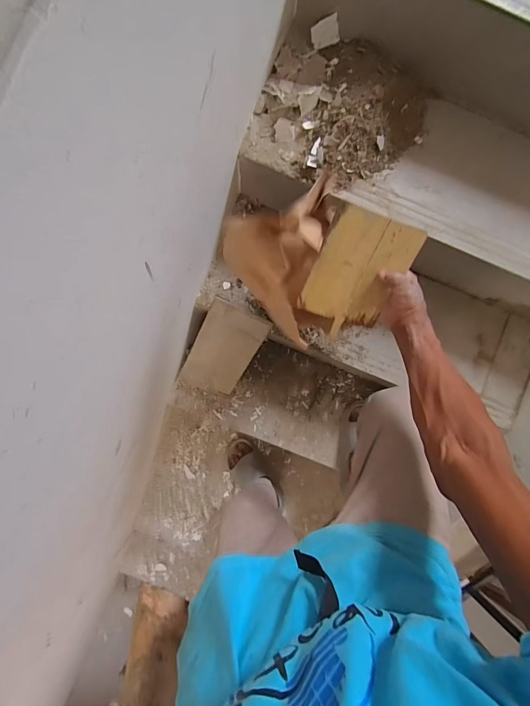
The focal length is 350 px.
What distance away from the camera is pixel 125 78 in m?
0.27

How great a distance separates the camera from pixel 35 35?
18.7 centimetres

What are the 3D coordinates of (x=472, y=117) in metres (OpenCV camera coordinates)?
(0.421, -0.479, 0.707)

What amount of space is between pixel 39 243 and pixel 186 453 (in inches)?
38.83

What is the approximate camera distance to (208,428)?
1149 millimetres

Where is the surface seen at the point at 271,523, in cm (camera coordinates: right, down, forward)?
(1.2, 32.4, 66.2)

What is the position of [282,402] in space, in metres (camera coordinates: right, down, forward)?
(0.052, 0.141, 1.002)

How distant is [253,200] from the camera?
80.6 centimetres

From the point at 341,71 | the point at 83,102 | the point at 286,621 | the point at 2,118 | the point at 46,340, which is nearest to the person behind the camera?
the point at 2,118

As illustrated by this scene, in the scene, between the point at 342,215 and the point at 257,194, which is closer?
the point at 342,215

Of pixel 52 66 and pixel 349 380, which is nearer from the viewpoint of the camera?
pixel 52 66

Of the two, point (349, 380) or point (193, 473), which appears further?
point (193, 473)

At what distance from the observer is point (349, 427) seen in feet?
3.32

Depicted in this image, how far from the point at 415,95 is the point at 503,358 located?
24.96 inches

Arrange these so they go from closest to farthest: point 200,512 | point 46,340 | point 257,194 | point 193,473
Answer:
1. point 46,340
2. point 257,194
3. point 193,473
4. point 200,512

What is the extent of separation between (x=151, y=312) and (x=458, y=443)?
457mm

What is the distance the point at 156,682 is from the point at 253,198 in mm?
940

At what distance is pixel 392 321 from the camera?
0.57 metres

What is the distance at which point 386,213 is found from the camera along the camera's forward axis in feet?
2.23

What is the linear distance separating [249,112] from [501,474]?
0.69 meters

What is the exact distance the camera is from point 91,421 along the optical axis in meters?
0.49

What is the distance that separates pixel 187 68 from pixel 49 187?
0.23 metres

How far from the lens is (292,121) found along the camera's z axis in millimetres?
652
